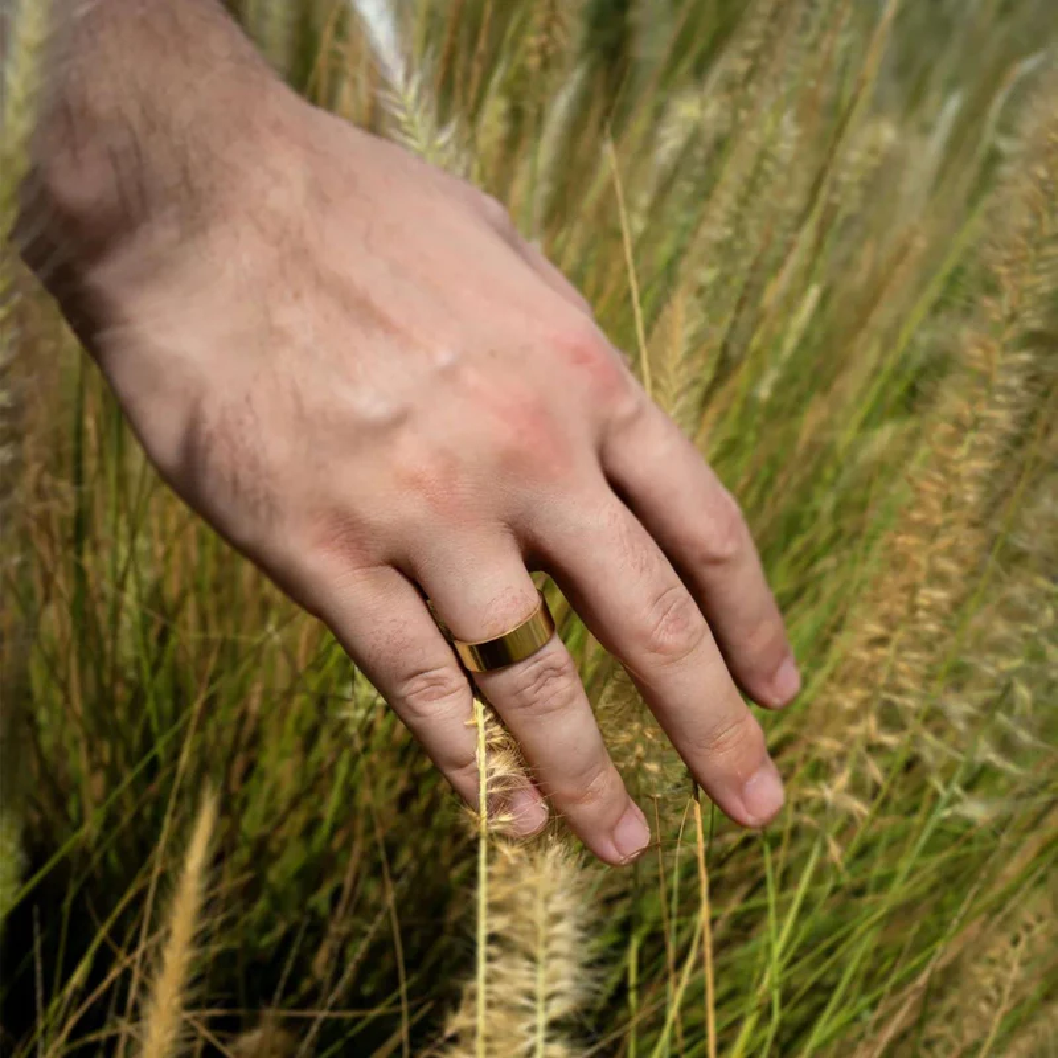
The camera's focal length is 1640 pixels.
Tell me which of pixel (766, 672) and the gold ring near (508, 643) is more distant from the lens. pixel (766, 672)
For this image, determine the depth of pixel (434, 661). [cm] Digits only. 35.1
The gold ring near (508, 643) and pixel (434, 661): distance in cm? Digits only. 1.7
How far away from the viewer does pixel (393, 468) sit in cm? Digits only. 33.9
From this vantage point, how far off is pixel (1034, 852) in cm? Digits only. 47.1
